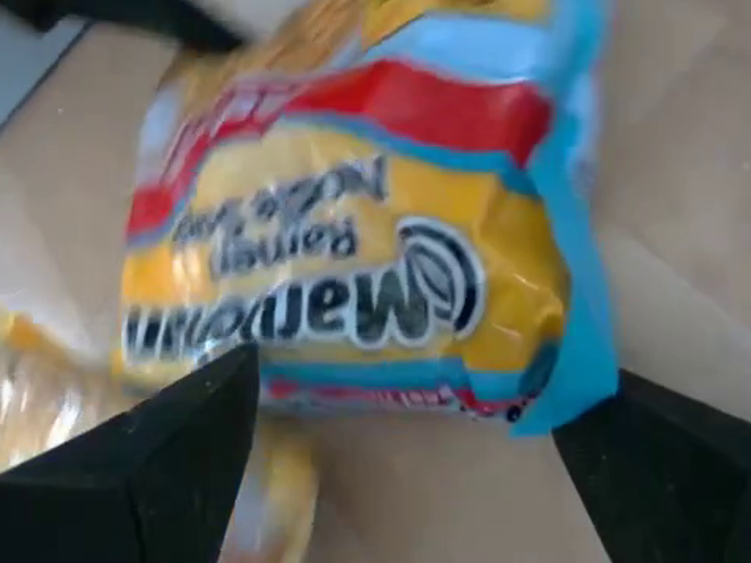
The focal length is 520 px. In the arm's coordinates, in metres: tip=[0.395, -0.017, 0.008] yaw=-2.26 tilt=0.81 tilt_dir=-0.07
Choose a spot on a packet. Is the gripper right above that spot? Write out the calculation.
Packet: pixel (347, 265)
Spot straight below the gripper: (412, 367)
Offset right in the picture: about -0.001 m
Offset up in the picture: about 0.015 m
Picture right, in the arm's axes = (cos(yaw), sin(yaw)) = (cos(-2.26), sin(-2.26)) = (-0.636, -0.772)
Picture up, in the arm's axes = (-sin(yaw), cos(yaw)) = (0.772, -0.636)
Move = offset right * picture right + offset up * picture up = -0.001 * (-0.636, -0.772) + 0.015 * (0.772, -0.636) = (0.012, -0.009) m
Target = tip + move = (0.395, -0.017) + (0.012, -0.009) = (0.407, -0.026) m
Length of the move = sqrt(0.012^2 + (-0.009)^2) = 0.015 m
Lined up (within 0.02 m)? 0.015 < 0.02, so yes
